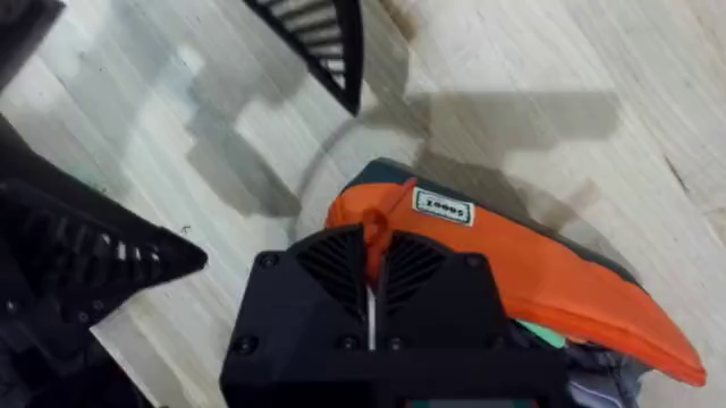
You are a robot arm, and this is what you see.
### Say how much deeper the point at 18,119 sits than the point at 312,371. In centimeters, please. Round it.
Around 22 centimetres, I think.

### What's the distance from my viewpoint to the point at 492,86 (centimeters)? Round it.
Estimated at 28 centimetres.

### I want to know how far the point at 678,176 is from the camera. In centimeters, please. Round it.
I'd say 28 centimetres.

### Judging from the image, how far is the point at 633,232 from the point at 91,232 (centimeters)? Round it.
The distance is about 32 centimetres.

